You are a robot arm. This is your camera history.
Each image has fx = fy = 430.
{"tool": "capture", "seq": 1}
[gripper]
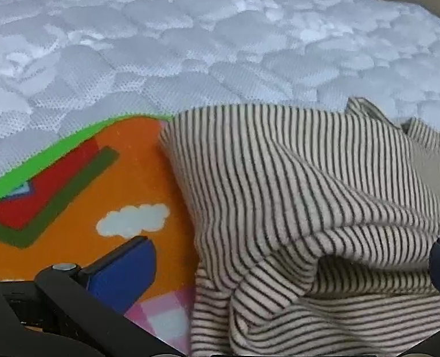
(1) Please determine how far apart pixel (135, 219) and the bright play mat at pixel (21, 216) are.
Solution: 60 mm.
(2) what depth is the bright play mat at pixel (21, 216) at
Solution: 202 mm.
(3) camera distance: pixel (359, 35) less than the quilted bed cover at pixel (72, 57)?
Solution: Nope.
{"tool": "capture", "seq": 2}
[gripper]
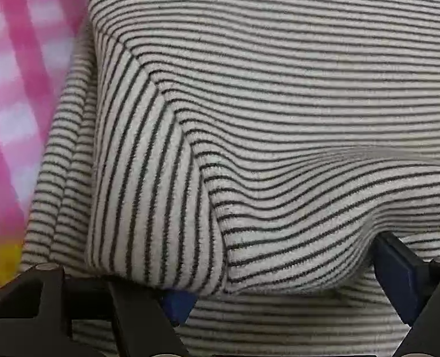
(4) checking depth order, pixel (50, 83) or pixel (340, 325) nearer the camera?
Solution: Pixel (340, 325).
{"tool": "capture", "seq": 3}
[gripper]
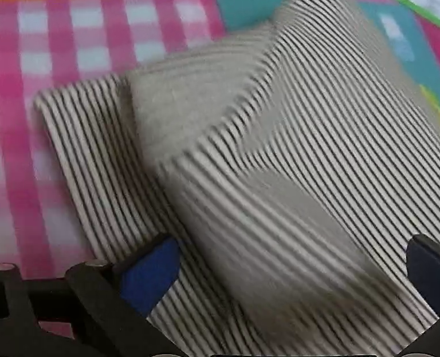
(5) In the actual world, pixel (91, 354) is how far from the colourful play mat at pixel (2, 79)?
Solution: 156 mm.
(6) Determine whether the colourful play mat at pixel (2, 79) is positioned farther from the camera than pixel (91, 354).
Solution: Yep.
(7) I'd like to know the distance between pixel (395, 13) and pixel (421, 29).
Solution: 30 mm.
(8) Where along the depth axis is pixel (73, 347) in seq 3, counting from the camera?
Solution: 69 mm.
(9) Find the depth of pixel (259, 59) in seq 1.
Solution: 395 mm.
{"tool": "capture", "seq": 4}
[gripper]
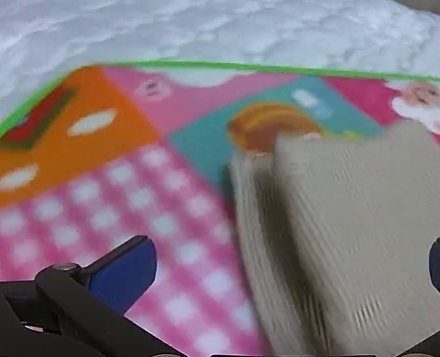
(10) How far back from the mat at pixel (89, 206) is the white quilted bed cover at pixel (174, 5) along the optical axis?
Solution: 252 mm.
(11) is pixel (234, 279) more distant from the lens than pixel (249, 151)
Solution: Nope.
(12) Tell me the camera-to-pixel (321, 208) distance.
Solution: 258 mm.
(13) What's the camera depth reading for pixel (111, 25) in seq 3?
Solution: 216 mm.
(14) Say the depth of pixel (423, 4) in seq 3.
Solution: 361 mm.
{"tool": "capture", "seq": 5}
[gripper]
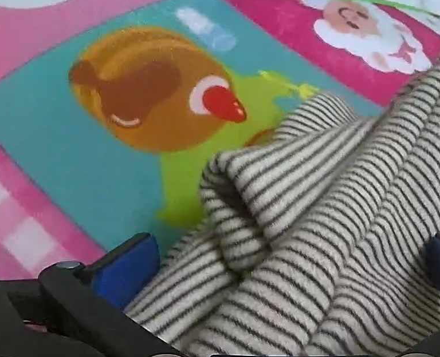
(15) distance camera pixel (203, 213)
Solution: 181 mm.
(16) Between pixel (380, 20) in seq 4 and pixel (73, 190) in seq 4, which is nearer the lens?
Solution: Pixel (73, 190) in seq 4.
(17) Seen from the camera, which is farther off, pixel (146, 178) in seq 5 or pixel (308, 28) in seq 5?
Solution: Pixel (308, 28) in seq 5.
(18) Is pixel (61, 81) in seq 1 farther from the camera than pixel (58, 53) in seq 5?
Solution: Yep.
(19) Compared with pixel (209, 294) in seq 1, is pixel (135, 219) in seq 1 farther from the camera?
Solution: Yep.
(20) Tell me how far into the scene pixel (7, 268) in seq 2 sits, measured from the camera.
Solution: 145 mm.
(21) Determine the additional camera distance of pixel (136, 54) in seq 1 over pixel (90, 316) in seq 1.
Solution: 264 mm.
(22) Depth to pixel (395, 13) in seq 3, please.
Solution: 323 mm.
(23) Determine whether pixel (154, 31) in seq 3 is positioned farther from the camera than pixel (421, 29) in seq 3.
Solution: Nope.
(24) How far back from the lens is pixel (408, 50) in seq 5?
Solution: 333 mm.
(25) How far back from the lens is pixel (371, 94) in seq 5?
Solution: 279 mm.
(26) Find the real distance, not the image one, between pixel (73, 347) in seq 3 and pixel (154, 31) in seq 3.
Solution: 190 mm.
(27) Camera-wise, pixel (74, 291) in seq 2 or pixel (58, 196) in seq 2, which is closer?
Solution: Pixel (74, 291) in seq 2.
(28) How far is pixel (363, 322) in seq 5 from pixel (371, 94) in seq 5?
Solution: 205 mm.
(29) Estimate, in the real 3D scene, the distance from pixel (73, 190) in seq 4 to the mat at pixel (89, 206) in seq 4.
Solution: 19 mm.
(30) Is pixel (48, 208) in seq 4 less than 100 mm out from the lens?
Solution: Nope.
